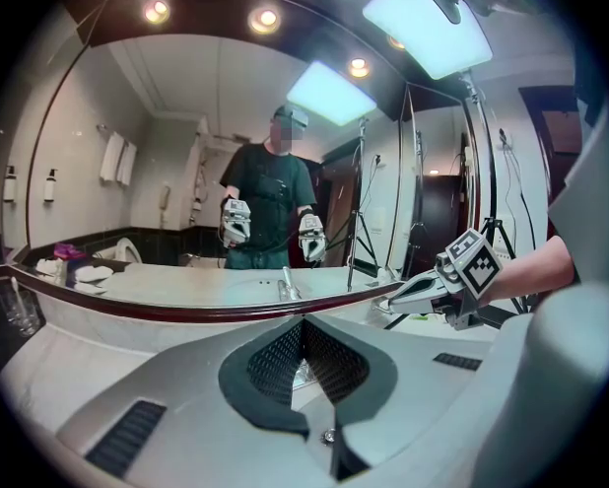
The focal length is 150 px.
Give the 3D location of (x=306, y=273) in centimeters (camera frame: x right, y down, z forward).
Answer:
(1.6, 19.7, 97.4)

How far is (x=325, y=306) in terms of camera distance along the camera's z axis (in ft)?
1.23

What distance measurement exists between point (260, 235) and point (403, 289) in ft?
2.47

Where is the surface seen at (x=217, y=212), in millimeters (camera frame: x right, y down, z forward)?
(-1233, -442, 1901)

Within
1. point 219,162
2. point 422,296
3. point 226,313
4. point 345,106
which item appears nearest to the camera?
point 422,296

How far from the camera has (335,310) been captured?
0.40 meters

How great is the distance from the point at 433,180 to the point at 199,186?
2.45 meters

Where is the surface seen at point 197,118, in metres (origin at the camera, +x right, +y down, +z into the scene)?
(-1.162, -1.352, 1.096)

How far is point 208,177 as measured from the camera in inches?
67.76

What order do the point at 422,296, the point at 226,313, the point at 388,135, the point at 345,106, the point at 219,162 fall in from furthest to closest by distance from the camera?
the point at 219,162, the point at 388,135, the point at 345,106, the point at 226,313, the point at 422,296

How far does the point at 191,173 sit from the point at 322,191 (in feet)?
5.54

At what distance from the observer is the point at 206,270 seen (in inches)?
29.53

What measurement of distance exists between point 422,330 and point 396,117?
1317 millimetres

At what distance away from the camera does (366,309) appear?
1.543 feet

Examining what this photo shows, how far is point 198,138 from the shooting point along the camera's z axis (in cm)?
123.0

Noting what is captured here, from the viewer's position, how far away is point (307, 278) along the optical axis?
89.2 cm

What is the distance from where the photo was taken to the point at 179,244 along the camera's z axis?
1344 millimetres

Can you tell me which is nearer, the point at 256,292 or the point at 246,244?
the point at 256,292

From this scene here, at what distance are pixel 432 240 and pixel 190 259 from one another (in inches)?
97.80

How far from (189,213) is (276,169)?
1483mm

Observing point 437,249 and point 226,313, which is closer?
point 226,313

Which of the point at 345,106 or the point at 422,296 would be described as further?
the point at 345,106

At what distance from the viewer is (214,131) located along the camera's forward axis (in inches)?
55.58
